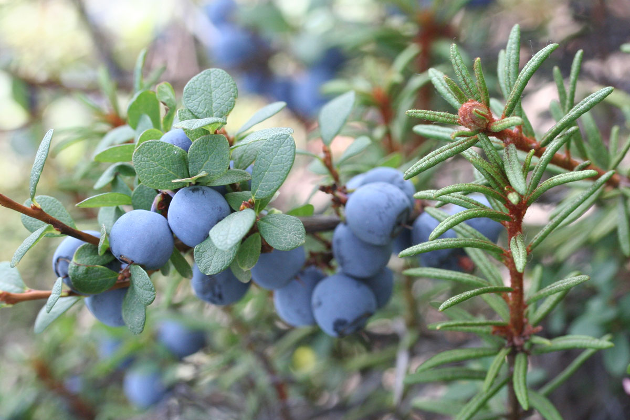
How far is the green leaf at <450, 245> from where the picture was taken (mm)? 81 mm
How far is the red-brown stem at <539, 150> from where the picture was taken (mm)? 87 mm
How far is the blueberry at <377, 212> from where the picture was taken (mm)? 93 mm
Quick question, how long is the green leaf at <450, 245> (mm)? 12 mm
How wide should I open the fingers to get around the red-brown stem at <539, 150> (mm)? 2 mm
